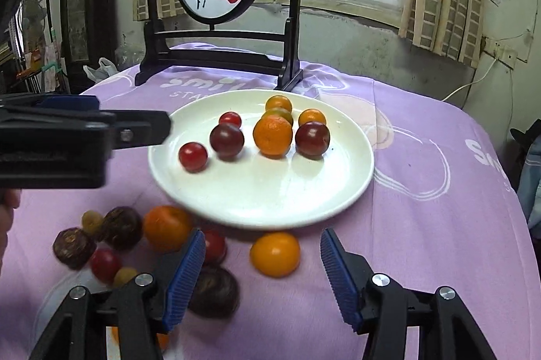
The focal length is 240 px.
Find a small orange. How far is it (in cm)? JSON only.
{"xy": [275, 254], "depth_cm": 17.0}
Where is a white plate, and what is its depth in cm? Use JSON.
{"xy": [262, 195], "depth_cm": 24.1}
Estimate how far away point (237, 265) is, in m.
0.19
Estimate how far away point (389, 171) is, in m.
0.26
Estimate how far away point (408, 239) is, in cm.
19.9
